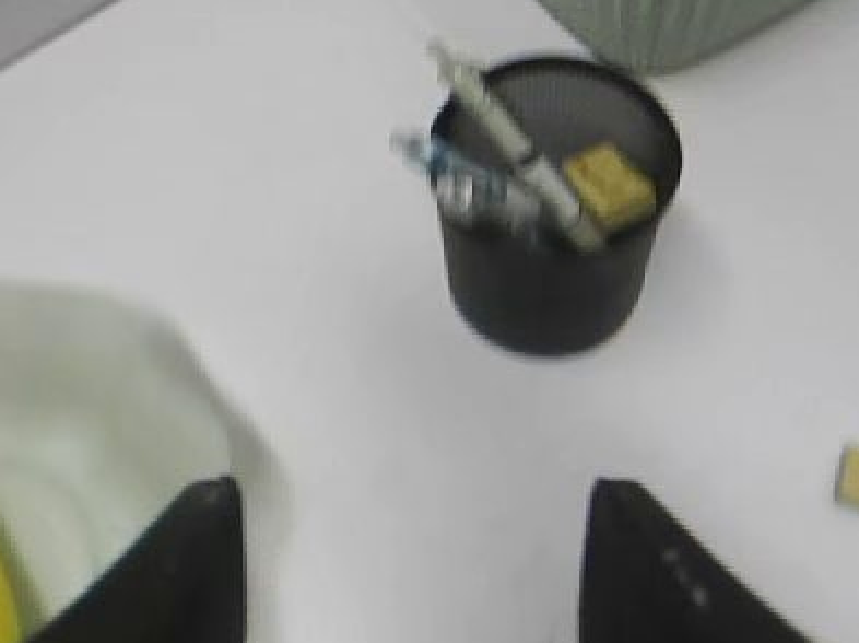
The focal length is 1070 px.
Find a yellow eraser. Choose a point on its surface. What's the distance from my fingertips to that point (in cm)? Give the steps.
Where the fingertips would meet: pixel (409, 586), depth: about 12.0 cm
Yellow eraser: pixel (615, 189), depth: about 36.4 cm
Forward = object depth - fingertip depth = 36.4 - 12.0 = 24.4 cm
Right of the fingertips: about 7.5 cm
Down from the fingertips: about -6.2 cm
Total distance = sqrt(forward^2 + right^2 + down^2) = sqrt(24.4^2 + 7.5^2 + (-6.2)^2) = 26.3 cm
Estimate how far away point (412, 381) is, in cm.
43.2
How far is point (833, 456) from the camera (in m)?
0.401
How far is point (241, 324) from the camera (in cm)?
45.1
